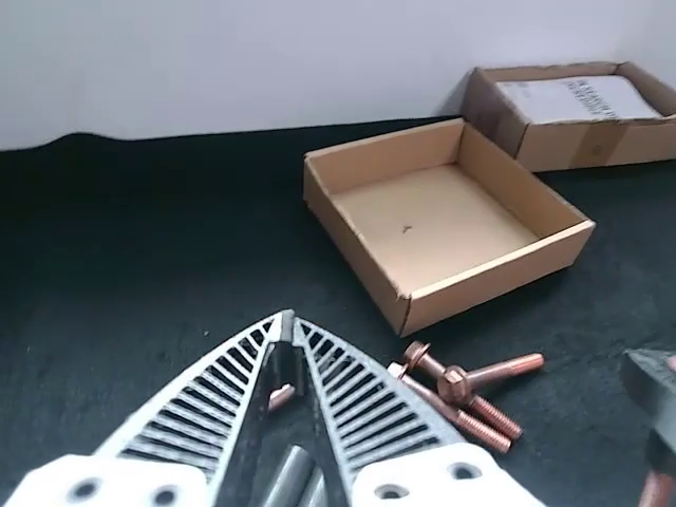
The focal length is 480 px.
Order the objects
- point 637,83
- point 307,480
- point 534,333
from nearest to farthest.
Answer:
1. point 307,480
2. point 534,333
3. point 637,83

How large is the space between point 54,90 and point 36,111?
0.025 m

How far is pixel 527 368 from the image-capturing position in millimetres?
289

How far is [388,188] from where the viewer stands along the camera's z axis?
395 millimetres

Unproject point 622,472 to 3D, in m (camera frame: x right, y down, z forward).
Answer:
(0.154, 0.120, 0.251)

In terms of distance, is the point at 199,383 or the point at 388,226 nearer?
the point at 199,383

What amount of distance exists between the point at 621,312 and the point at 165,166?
362mm

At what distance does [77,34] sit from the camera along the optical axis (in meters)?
0.350

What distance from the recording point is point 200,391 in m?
0.096

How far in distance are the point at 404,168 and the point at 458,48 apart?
0.440 ft

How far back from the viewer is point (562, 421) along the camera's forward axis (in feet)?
0.882

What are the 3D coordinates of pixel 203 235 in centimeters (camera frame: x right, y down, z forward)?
(-8.9, -0.7, 34.4)

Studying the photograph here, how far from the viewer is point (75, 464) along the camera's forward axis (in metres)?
0.072

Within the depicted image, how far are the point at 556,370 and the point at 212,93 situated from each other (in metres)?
0.334

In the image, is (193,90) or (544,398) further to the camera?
(193,90)

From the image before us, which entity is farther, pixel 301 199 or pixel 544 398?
pixel 301 199

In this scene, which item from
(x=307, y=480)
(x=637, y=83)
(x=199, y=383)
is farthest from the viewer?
(x=637, y=83)

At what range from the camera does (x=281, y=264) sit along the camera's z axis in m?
0.330

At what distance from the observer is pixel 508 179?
1.291 feet

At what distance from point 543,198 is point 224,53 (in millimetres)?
276

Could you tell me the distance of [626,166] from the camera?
1.592 feet

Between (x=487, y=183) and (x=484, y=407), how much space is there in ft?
0.681

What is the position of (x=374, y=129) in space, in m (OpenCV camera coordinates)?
(0.045, -0.112, 0.465)
